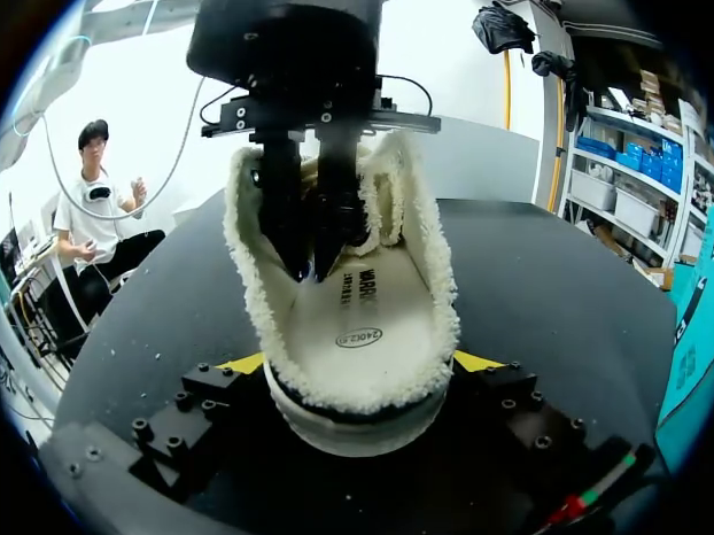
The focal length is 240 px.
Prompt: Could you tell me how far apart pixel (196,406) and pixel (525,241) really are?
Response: 12.7 inches

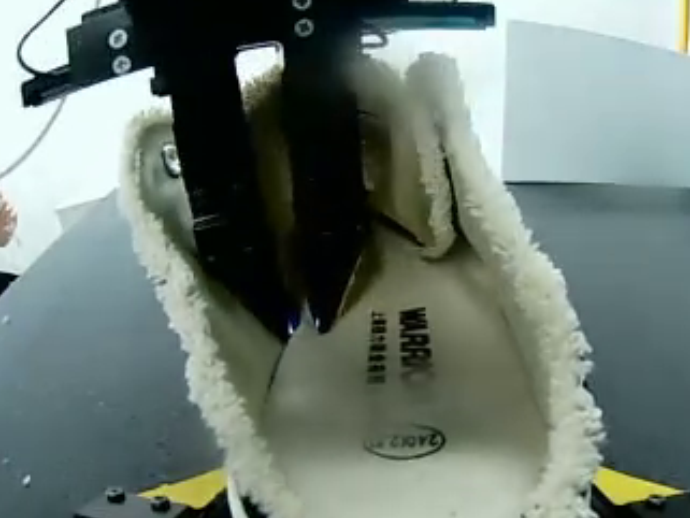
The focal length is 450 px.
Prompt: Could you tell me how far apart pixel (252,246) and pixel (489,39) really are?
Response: 13.0 inches

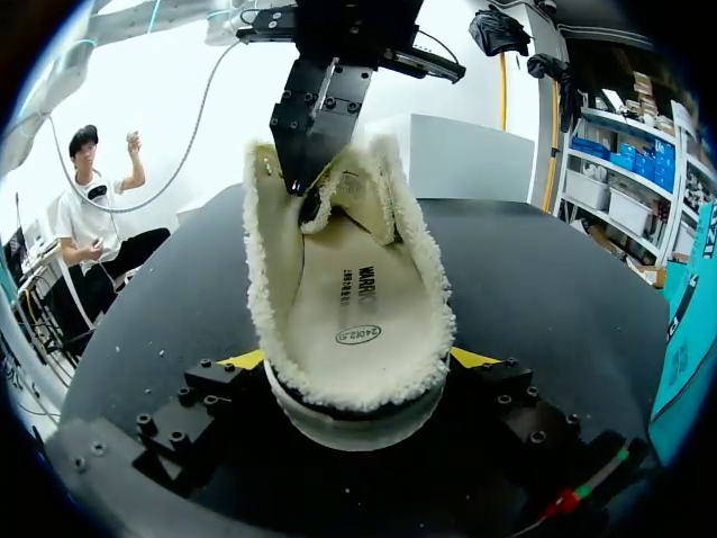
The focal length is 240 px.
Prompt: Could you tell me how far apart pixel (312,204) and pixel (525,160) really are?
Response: 18.1 inches

